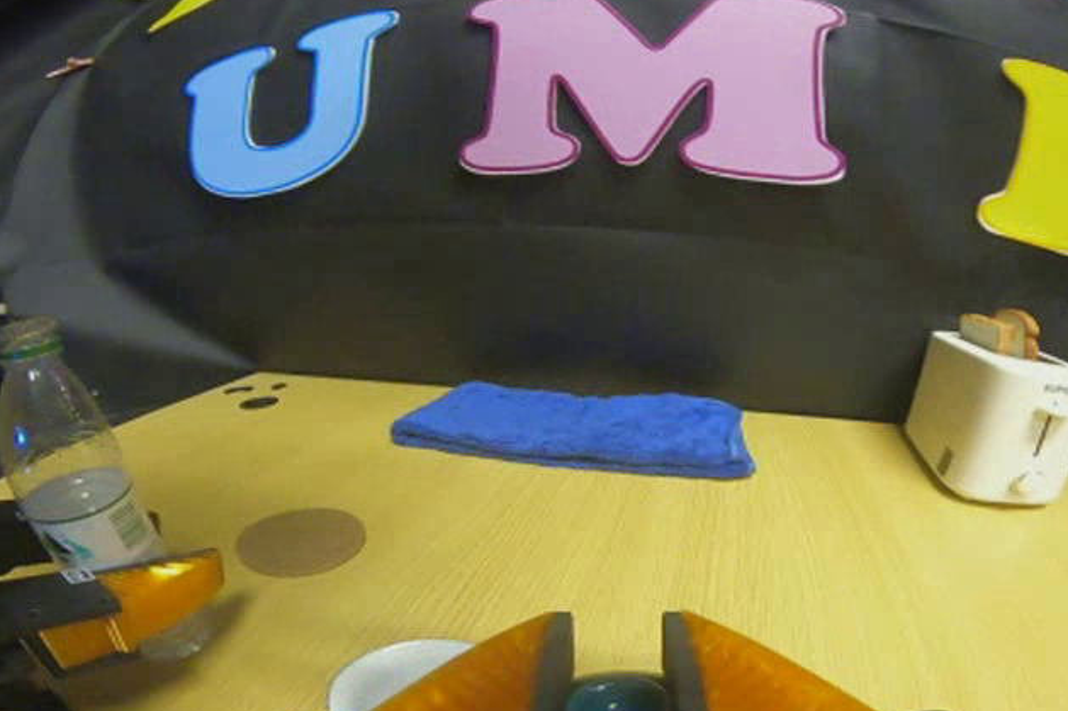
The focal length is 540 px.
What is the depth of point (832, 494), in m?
0.45
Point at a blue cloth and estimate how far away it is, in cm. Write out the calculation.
Position in the image: (578, 430)
Opposite edges: (403, 416), (744, 439)
Apparent size = √((744 - 403)² + (439 - 416)²) = 342 px
Real size ≈ 35.4 cm
Depth = focal length · real size / apparent size = 540 · 35.4 / 342 = 55.9 cm
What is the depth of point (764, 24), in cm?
40.8
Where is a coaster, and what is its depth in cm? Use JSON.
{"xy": [301, 542], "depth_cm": 35.3}
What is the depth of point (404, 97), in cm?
50.2
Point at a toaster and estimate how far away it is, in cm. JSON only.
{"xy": [1000, 418], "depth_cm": 37.7}
